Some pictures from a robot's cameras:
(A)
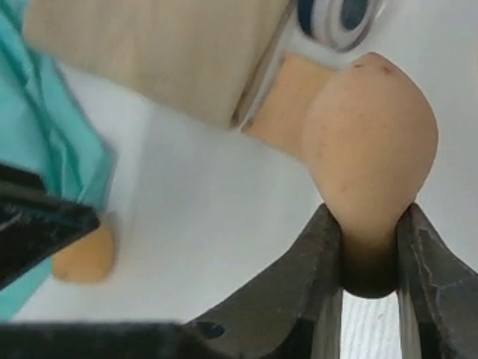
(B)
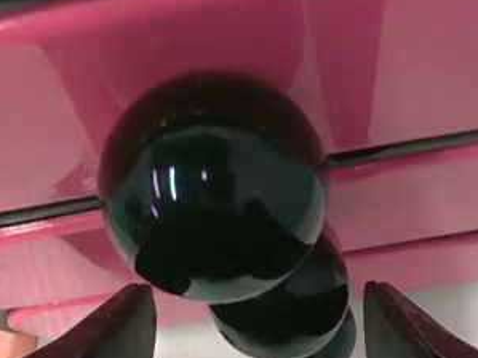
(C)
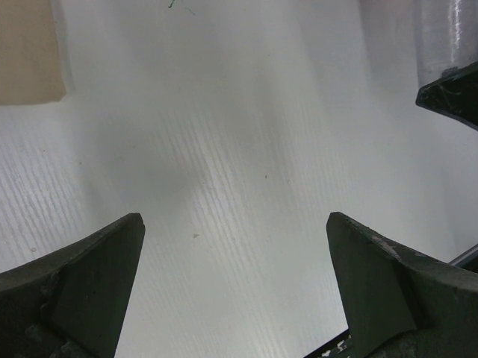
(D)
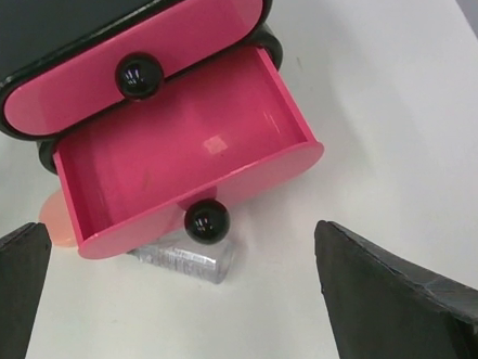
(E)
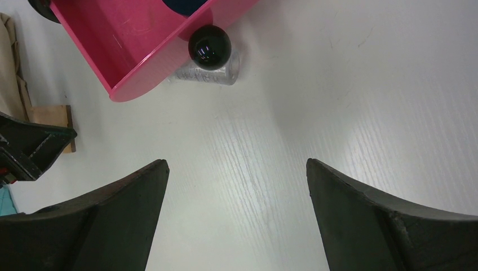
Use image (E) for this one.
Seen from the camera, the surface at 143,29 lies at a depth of 20.3 cm.
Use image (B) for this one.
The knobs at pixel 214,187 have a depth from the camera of 8.3 cm.
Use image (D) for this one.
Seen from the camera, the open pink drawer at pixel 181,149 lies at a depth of 35.1 cm.
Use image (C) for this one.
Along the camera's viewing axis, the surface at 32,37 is 16.8 cm out.
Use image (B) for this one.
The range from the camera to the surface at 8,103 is 9.1 cm.
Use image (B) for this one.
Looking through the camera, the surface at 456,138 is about 11.9 cm away.
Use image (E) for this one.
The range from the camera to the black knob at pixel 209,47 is 16.4 cm.
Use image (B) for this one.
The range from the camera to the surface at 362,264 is 18.1 cm.
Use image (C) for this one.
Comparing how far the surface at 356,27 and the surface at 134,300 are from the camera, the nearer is the surface at 134,300.
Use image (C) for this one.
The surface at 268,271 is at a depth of 26.3 cm.
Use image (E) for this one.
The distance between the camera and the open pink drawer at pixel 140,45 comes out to 20.5 cm.
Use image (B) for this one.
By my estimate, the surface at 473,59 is 9.2 cm from the camera.
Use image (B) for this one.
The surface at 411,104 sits 10.2 cm from the camera.
